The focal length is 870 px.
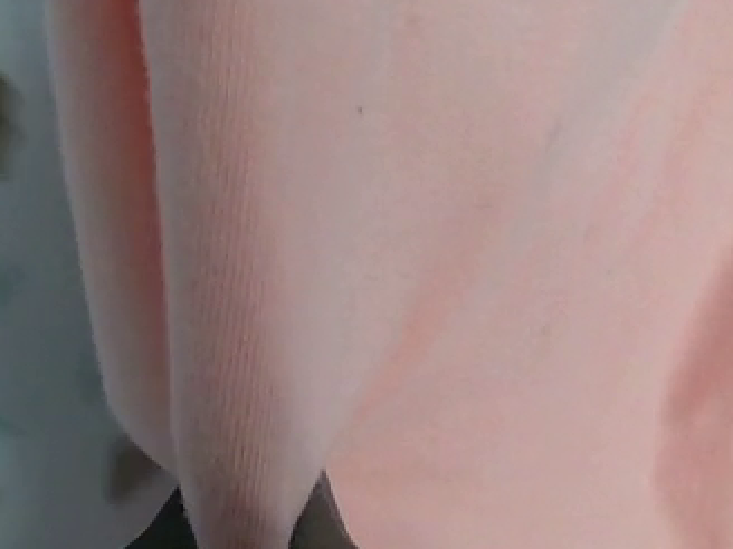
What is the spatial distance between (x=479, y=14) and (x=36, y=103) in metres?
0.09

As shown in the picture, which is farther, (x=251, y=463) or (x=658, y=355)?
(x=658, y=355)

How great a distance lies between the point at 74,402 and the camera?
6.35 inches

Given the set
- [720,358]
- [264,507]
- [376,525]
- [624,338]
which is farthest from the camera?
[720,358]

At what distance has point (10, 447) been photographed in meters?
0.16

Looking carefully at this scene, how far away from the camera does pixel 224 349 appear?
0.11 m

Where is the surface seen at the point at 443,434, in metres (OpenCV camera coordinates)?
(0.017, 0.036, 0.194)

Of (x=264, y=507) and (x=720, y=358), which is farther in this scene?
(x=720, y=358)

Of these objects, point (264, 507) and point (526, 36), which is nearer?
point (264, 507)

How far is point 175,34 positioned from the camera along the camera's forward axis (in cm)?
10.9

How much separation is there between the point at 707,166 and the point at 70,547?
0.610ft

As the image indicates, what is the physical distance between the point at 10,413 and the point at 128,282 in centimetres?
4.8

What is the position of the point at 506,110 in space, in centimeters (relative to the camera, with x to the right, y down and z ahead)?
(2.9, -3.4, 18.7)

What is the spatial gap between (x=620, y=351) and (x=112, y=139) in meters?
0.16

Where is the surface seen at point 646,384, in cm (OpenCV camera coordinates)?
(7.7, 3.1, 24.5)

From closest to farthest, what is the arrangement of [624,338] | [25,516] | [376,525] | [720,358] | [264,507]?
[264,507] → [25,516] → [376,525] → [624,338] → [720,358]

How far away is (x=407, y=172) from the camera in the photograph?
0.553 ft

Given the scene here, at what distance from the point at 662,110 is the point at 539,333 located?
0.07 m

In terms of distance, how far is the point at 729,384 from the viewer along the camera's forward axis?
26.6 cm

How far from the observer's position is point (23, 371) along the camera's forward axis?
0.15 meters

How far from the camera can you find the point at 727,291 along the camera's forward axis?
258mm

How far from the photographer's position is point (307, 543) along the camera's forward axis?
0.331ft

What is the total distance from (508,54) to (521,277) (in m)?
0.05
